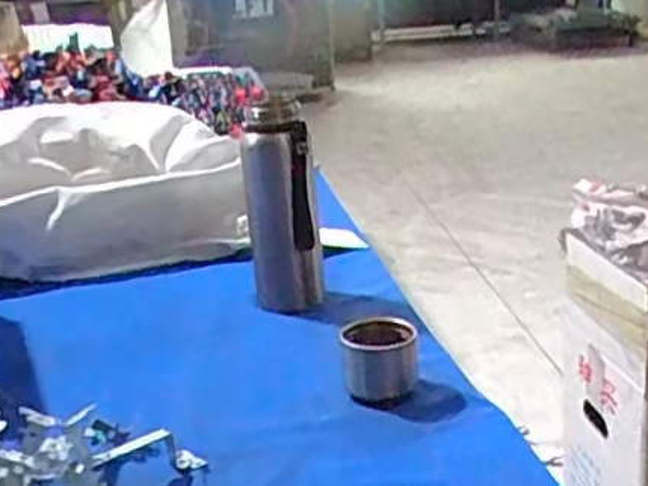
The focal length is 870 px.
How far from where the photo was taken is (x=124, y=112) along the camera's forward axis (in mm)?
1061

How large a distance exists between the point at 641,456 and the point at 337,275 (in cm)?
48.0

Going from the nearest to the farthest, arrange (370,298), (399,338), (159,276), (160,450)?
(160,450), (399,338), (370,298), (159,276)

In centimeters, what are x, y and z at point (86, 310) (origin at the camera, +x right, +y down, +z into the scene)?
(-26.1, 7.4, 95.4)

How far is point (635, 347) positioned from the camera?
110.9cm

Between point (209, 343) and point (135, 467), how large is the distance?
1.054 feet

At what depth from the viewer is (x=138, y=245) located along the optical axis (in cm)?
102.3

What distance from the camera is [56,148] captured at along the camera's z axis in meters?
0.979

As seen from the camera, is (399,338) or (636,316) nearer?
(399,338)

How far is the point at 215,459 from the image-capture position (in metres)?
0.631

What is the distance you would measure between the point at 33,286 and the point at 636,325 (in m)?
0.727

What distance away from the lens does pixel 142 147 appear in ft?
3.493

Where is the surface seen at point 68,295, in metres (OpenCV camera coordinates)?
(-0.280, 0.057, 0.953)

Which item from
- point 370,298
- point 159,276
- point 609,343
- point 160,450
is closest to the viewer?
point 160,450

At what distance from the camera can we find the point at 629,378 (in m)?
1.136

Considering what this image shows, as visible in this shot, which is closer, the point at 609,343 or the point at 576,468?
the point at 609,343

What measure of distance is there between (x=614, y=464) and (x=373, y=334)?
637 millimetres

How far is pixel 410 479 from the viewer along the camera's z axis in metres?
0.589

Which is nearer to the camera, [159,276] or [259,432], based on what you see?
[259,432]

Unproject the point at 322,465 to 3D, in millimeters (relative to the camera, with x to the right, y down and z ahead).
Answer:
(-1, 156, 607)

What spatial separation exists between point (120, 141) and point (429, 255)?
1956 millimetres

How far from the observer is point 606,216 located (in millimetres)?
1311

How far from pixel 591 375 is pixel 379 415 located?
0.676 m
